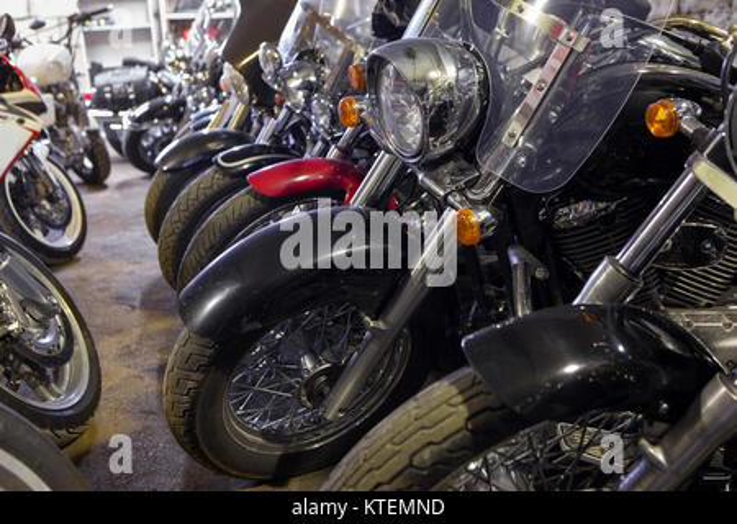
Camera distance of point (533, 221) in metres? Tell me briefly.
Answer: Depth: 2.01 m.
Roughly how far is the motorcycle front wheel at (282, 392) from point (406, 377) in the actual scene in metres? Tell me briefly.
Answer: Approximately 0.28 m.
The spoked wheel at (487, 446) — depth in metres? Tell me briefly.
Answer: Around 1.59 m.
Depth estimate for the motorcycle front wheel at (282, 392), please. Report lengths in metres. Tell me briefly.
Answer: 2.23 m.
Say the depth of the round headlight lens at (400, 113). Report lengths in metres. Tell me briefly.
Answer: 1.88 m, roughly.
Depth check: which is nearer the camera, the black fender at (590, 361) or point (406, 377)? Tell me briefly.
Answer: Should be the black fender at (590, 361).
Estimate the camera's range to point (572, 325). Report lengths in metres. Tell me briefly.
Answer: Point (572, 325) sits about 1.60 m away.
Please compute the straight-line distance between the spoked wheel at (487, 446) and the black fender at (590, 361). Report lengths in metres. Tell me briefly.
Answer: Roughly 0.21 m.
